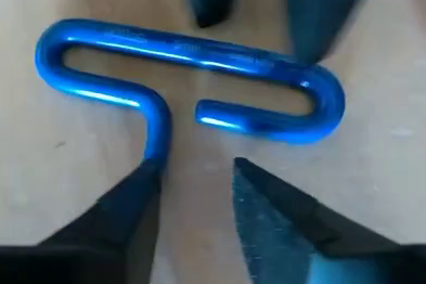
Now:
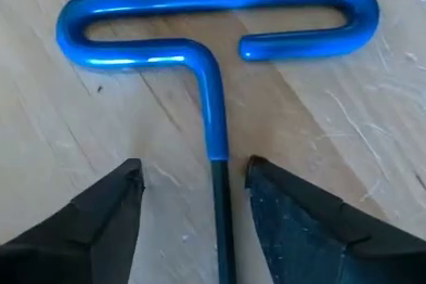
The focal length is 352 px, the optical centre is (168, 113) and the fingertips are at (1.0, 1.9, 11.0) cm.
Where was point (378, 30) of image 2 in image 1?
[338, 130]
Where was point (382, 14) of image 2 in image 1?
[346, 114]
